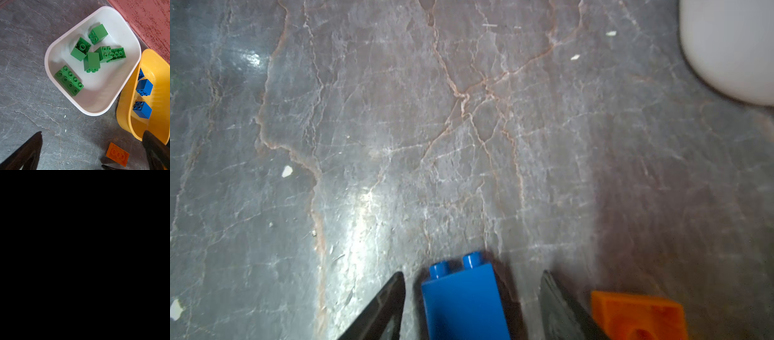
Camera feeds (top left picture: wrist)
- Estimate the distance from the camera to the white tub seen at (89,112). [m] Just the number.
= 0.194
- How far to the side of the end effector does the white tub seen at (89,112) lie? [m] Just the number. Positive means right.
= -0.003
